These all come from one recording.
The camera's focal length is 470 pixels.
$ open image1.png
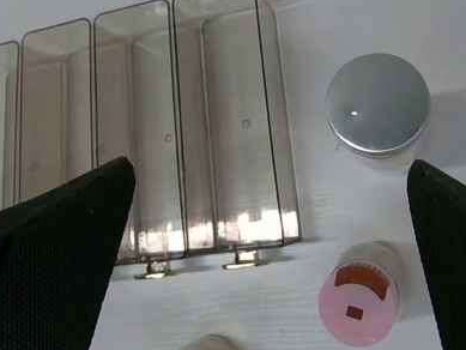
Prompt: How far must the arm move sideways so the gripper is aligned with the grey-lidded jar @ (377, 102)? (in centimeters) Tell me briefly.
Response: 5.5 centimetres to the right, roughly.

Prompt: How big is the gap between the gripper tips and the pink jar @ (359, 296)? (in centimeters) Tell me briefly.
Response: It's 16.9 centimetres.

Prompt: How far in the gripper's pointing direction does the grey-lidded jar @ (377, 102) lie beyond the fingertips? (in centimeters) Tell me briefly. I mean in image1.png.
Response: About 8.9 centimetres.

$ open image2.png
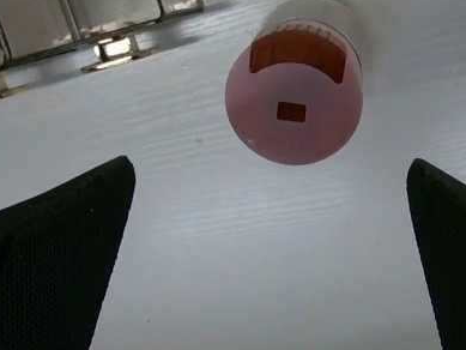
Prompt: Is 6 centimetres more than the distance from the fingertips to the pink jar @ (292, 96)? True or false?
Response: true

